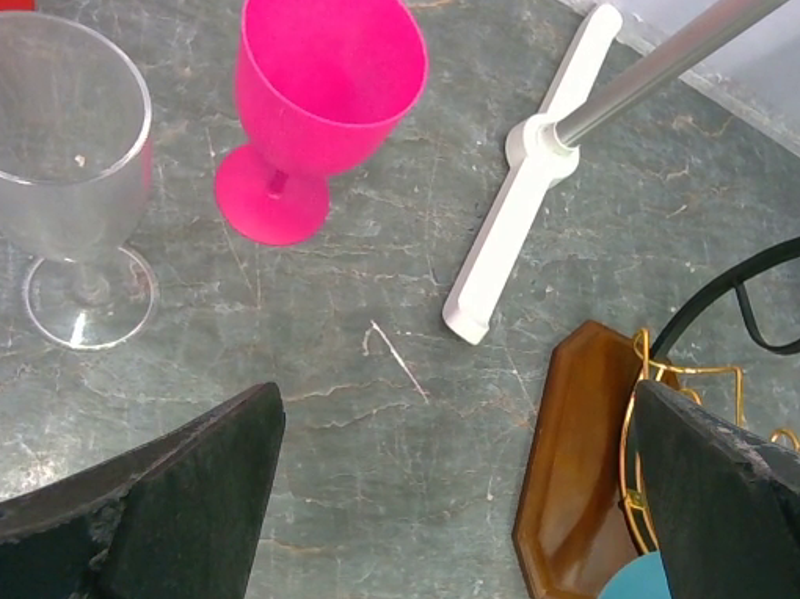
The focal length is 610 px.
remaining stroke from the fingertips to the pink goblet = 9.2 inches
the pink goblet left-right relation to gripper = left
